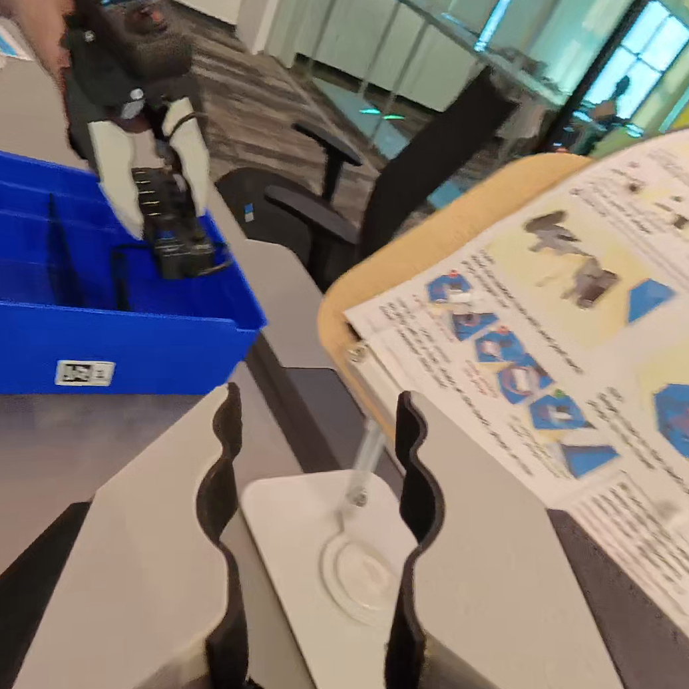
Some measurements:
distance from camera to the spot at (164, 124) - 44.9 cm
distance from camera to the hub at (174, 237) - 44.4 cm
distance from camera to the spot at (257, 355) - 61.4 cm
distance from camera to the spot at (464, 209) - 43.1 cm
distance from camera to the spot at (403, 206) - 144.4 cm
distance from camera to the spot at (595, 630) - 6.7 cm
